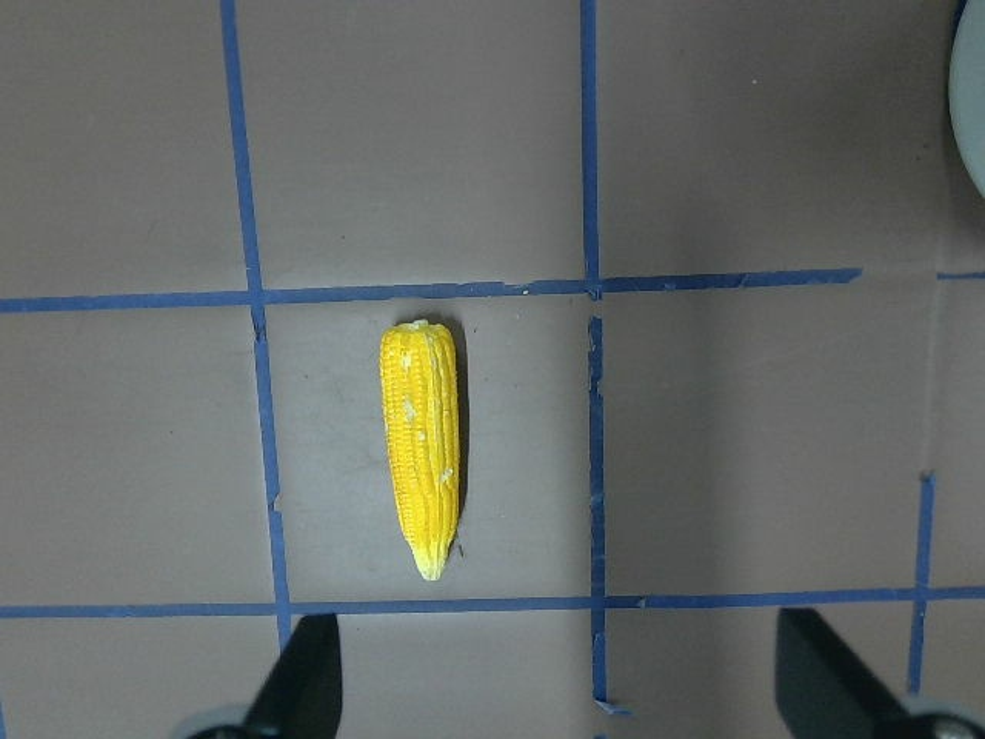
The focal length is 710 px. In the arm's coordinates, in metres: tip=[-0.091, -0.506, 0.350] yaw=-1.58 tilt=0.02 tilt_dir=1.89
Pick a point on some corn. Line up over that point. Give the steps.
Corn: pixel (416, 350)
Going straight down, the gripper lands at: (528, 392)
Error right in the picture ≈ -0.073 m
Error up in the picture ≈ 0.036 m
Picture right, in the arm's axes = (cos(yaw), sin(yaw)) = (cos(-1.58), sin(-1.58)) = (-0.009, -1.000)
Picture up, in the arm's axes = (-sin(yaw), cos(yaw)) = (1.000, -0.009)
Move = error right * picture right + error up * picture up = -0.073 * (-0.009, -1.000) + 0.036 * (1.000, -0.009) = (0.037, 0.073) m
Goal = tip + move = (-0.091, -0.506) + (0.037, 0.073) = (-0.054, -0.433) m
Length of the move = sqrt(0.037^2 + 0.073^2) = 0.082 m
Lined up to begin with (within 0.02 m)? 0.082 >= 0.02, so no
